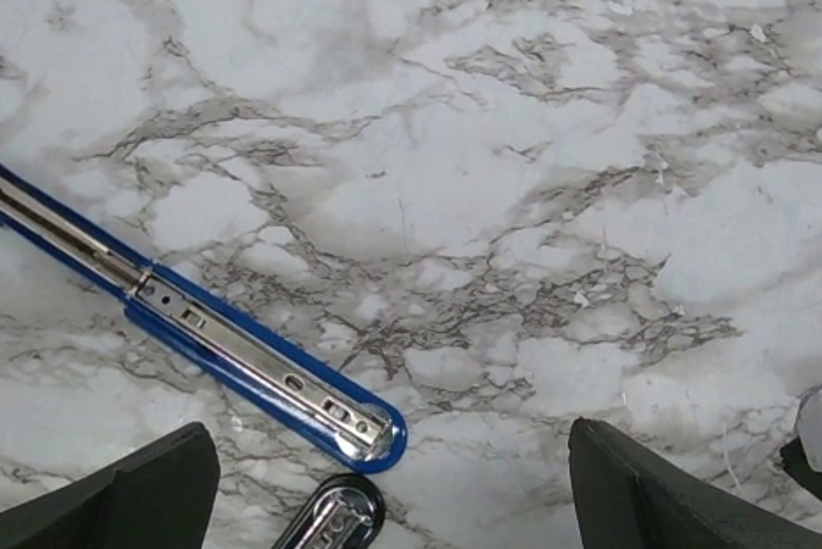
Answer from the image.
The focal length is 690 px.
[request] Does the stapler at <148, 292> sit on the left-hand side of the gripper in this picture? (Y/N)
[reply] Y.
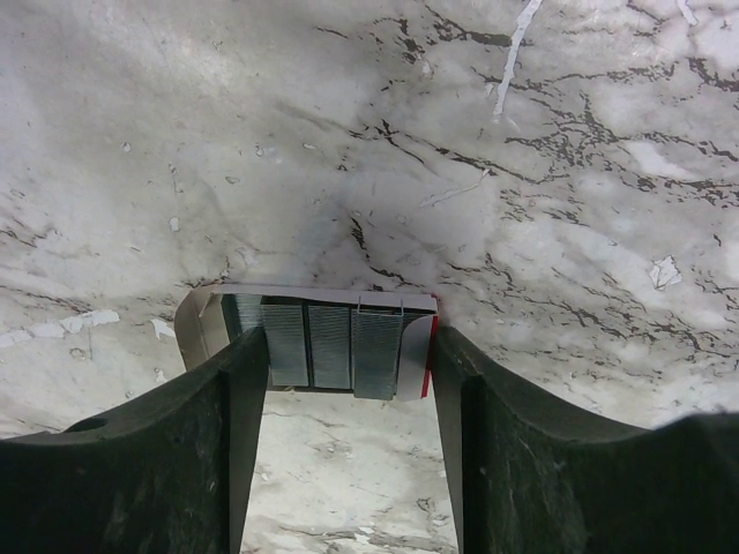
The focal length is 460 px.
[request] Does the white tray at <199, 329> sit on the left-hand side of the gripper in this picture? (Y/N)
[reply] Y.
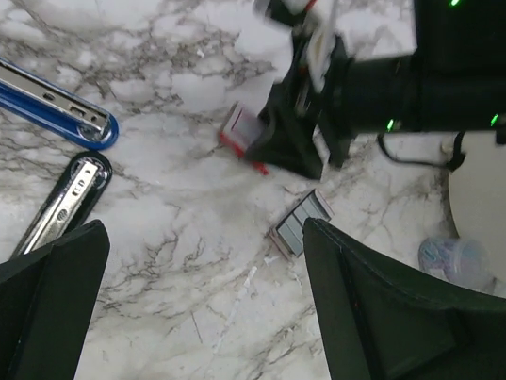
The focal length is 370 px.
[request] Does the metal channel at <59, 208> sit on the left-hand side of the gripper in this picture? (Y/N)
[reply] Y.
